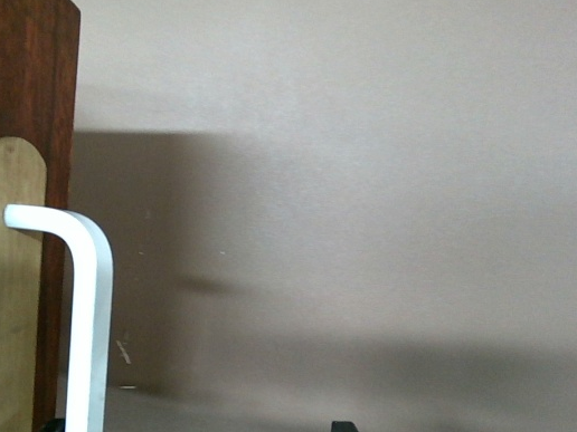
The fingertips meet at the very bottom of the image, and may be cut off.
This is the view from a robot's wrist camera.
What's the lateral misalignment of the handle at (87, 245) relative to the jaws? 3.4cm to the left
